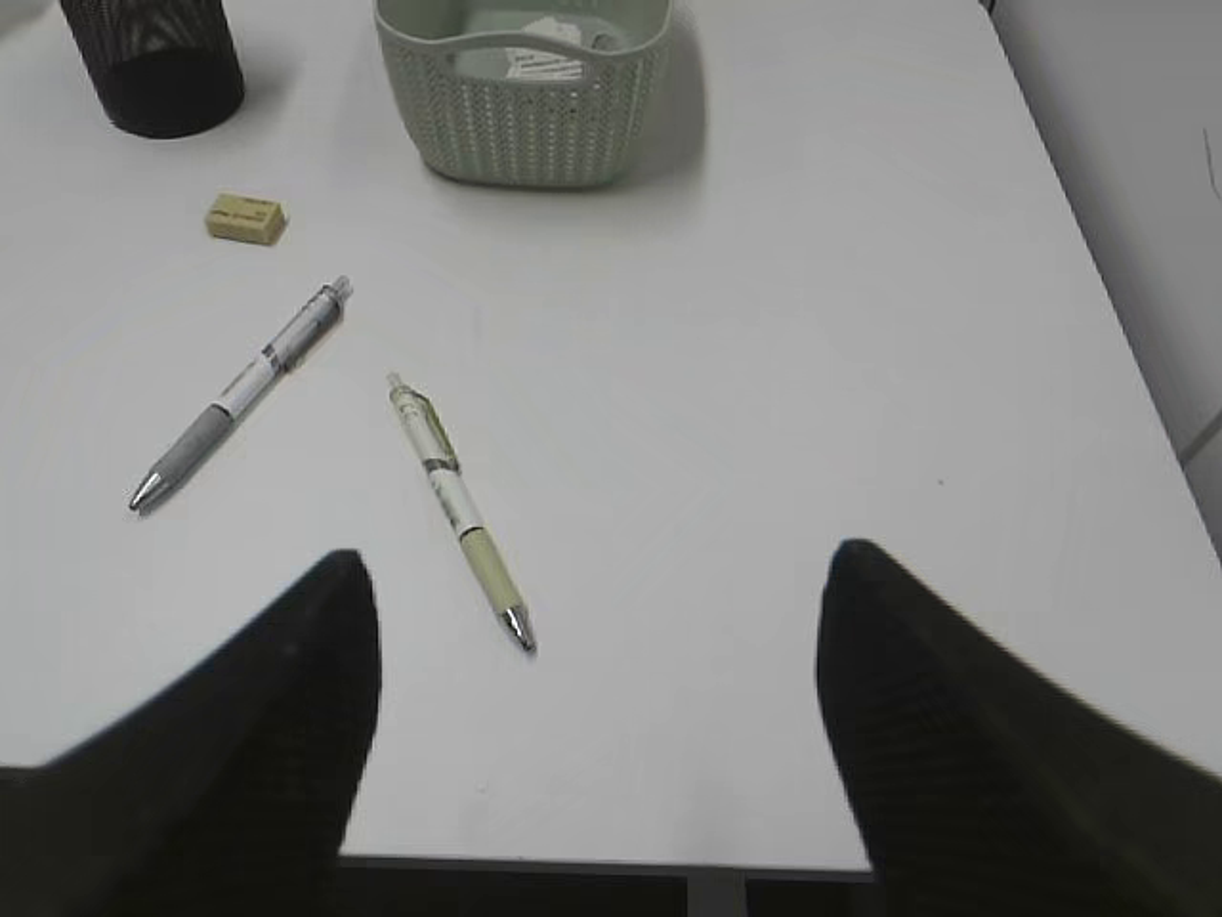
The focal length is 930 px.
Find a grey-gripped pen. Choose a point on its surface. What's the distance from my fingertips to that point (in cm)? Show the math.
Where the fingertips would meet: pixel (606, 619), depth ≈ 12.1 cm
Grey-gripped pen: pixel (235, 394), depth ≈ 40.8 cm
Forward = object depth - fingertip depth = 40.8 - 12.1 = 28.7 cm
Right of the fingertips ≈ -16.3 cm
Down from the fingertips ≈ -3.8 cm
Straight-line distance = √(forward² + right² + down²) = √(28.7² + (-16.3)² + (-3.8)²) = 33.2 cm
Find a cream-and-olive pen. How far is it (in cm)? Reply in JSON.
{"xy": [457, 511], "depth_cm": 37.9}
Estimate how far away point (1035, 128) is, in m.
0.571
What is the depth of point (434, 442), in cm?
40.0
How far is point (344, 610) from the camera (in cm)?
10.4
